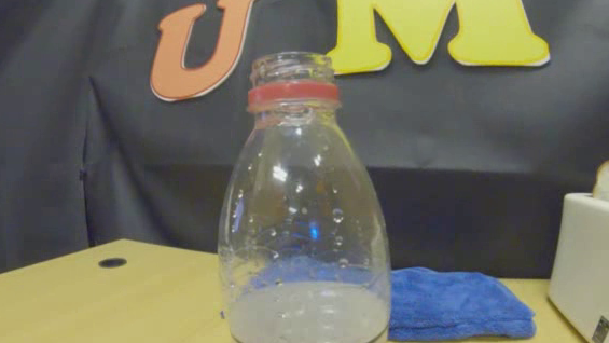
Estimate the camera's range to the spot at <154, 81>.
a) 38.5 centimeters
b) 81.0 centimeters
b) 81.0 centimeters
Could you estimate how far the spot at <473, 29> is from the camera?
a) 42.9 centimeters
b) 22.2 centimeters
a) 42.9 centimeters
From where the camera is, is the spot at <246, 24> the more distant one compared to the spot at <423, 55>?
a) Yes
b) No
a) Yes
